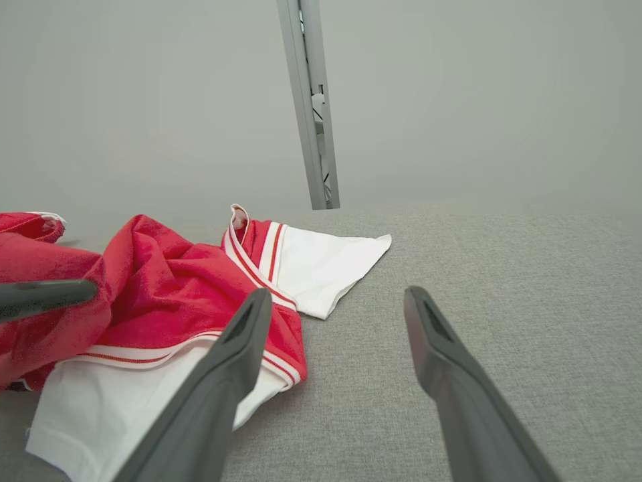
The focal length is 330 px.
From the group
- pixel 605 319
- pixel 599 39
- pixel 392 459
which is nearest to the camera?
pixel 392 459

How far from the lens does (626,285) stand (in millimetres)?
252

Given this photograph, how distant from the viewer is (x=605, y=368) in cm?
18.8

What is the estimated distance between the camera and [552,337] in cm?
21.4

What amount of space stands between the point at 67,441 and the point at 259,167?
2.098ft

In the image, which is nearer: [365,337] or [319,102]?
[365,337]

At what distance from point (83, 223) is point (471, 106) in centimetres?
93.6

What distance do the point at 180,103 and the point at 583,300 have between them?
749 millimetres

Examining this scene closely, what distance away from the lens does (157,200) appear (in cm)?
80.0

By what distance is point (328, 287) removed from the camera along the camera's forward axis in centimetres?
27.9

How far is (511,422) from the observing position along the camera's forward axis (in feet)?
0.195

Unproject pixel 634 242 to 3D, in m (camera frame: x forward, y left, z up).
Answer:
(0.313, -0.318, 0.000)

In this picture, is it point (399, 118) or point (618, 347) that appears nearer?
point (618, 347)

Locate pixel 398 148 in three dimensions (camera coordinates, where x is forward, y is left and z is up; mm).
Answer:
(715, -167, 198)

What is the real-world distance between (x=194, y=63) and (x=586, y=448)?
78.6 cm

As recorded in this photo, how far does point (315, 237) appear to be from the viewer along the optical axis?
0.353 meters

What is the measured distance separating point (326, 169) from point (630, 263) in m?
0.577

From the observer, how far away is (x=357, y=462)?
161 mm

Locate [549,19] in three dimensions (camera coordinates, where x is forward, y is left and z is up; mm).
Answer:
(586, -408, 396)

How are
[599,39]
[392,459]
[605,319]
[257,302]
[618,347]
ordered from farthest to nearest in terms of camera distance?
[599,39]
[605,319]
[618,347]
[392,459]
[257,302]

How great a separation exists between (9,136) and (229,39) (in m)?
0.555

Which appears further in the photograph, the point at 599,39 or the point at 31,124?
the point at 31,124

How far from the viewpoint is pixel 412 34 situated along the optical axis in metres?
0.622
